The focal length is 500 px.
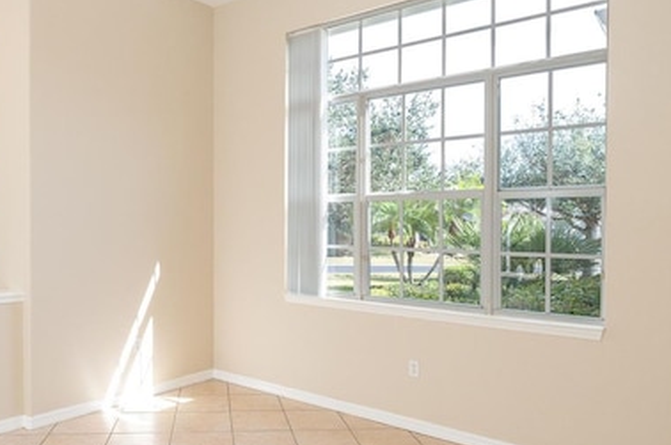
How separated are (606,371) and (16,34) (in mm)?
4253

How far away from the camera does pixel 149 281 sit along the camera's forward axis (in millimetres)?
4011

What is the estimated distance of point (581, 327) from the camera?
309 cm

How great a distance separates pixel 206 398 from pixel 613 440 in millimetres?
2767

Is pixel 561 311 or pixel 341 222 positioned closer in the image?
pixel 561 311

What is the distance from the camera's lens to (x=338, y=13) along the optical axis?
398 centimetres

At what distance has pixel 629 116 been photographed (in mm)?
2999

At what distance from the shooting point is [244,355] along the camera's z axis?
444cm

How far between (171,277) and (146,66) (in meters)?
1.79

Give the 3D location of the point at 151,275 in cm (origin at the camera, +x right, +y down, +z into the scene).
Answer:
(-154, 44, 402)

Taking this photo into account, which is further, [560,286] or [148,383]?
[148,383]

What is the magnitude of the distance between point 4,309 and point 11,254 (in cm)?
39

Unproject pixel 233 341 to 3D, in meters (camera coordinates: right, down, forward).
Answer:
(-0.95, 1.08, 4.50)

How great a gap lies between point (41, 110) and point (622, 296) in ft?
12.3

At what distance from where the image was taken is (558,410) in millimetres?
3136

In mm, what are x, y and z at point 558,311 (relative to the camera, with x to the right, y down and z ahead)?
(1307, 534, 3269)

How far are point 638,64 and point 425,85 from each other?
1.23m

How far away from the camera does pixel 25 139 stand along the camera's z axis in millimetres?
3167

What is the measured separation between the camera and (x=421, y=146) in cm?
375

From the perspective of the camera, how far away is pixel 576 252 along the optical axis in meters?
3.22
